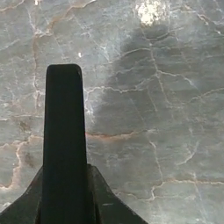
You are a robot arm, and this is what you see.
Q: what is distance of the point at (223, 11) to the camera
a) 0.08 m
b) 0.16 m
A: b
Q: Is the separation between the slim black phone @ (63, 120) and the camera under 0.04 m?
a) Yes
b) No
A: b
Q: Range to the point at (63, 47)?
a) 0.05 m
b) 0.03 m
c) 0.10 m
d) 0.19 m
A: d
Q: Estimate the camera's range to the point at (55, 26).
a) 0.19 m
b) 0.13 m
A: a
Q: i need the depth for the point at (49, 160)
a) 0.02 m
b) 0.03 m
c) 0.09 m
d) 0.05 m
A: c
Q: The point at (167, 165): less than 0.082 m from camera?
a) No
b) Yes
A: a
